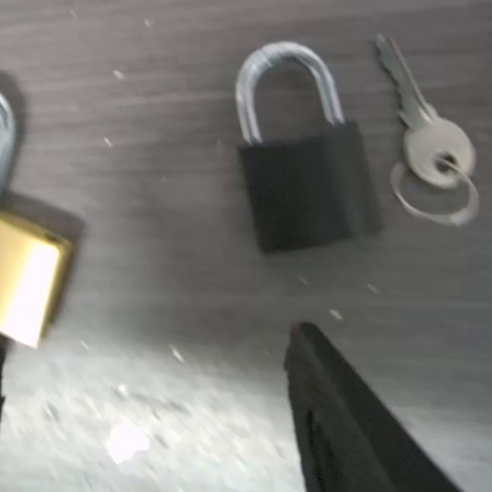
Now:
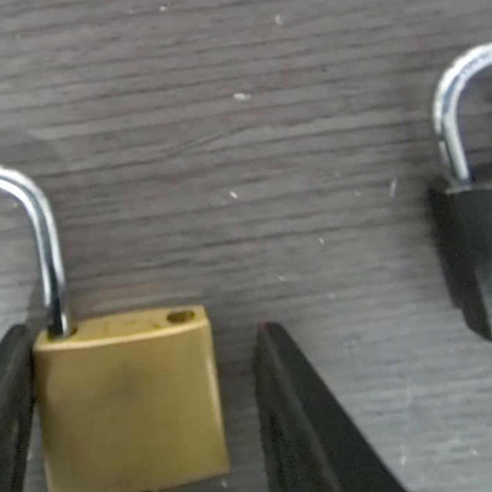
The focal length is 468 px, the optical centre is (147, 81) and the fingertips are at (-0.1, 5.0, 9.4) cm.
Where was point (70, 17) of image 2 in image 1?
[14, 16]
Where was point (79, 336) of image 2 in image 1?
out of view
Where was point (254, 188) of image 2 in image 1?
[121, 138]
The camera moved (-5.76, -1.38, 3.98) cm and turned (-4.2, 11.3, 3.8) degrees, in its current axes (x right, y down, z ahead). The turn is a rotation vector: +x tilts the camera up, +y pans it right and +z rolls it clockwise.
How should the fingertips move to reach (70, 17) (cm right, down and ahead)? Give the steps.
Same point in image 1: (14, 16)
Lens distortion: small
Without the rotation = (14, 16) rotated by (4.2, -11.3, -3.8) degrees = (-101, -13)
Disparity in x = -101 - 70 = -171 px
Pixels from centre = -101 - 147 = -248 px
Depth = (focal length * move right - pixels from centre * move ahead) / disparity = (468 * (-5.76) - (-248) * 3.98) / (-171) = (-2695.68 - (-987.04)) / (-171) = -1708.64 / (-171) = 10.0 cm
Right of the camera = (x - centre x) * depth / focal length = (70 - 147) * 10.0 / 468 = -1.6 cm
Down from the camera = (y - centre y) * depth / focal length = (17 - 81) * 10.0 / 468 = -1.4 cm
Offset = (right, down, depth) - fingertips = (-1.6, -1.4, 10.0) - (-0.1, 5.0, 9.4) = (-1.5, -6.4, 0.6) cm
Would the fingertips close on that exact spot? no
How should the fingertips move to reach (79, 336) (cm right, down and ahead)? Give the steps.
Same point in image 1: out of view, so can't triangulate
Depth: about 9.1 cm
Right of the camera: about -1.3 cm
Down from the camera: about 4.6 cm
Offset = (right, down, depth) - fingertips = (-1.3, 4.6, 9.1) - (-0.1, 5.0, 9.4) = (-1.2, -0.4, -0.3) cm
Would the fingertips close on that exact spot? yes
